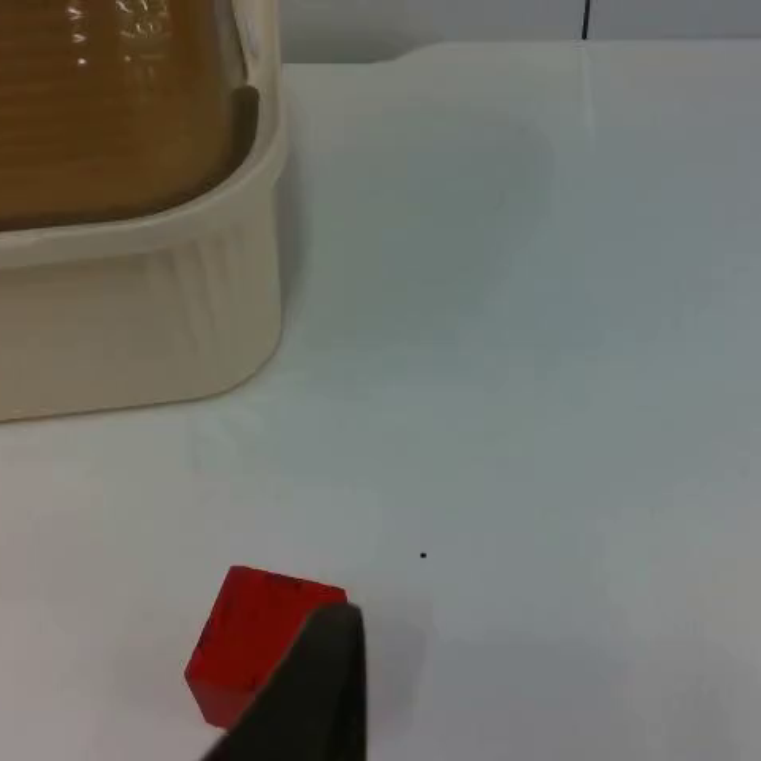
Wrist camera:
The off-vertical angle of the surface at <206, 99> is 25°.
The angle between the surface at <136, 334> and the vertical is 8°.
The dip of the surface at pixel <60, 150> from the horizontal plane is 55°.
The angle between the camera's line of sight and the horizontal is 48°.
